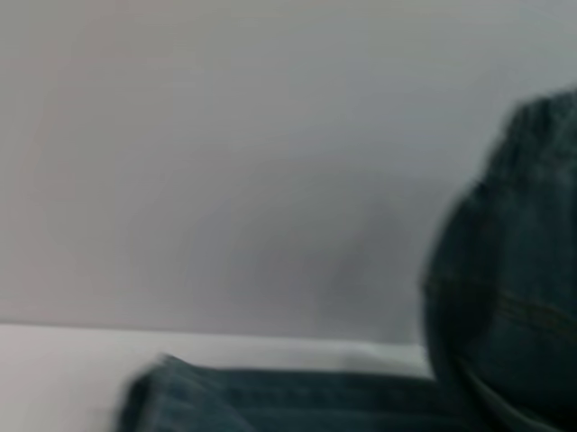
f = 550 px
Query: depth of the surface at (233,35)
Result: About 31.4 centimeters.
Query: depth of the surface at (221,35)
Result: About 31.2 centimeters.
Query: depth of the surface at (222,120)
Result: About 33.3 centimeters.
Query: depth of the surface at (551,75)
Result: About 37.9 centimeters.
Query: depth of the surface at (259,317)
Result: About 40.6 centimeters.
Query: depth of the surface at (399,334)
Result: About 45.0 centimeters.
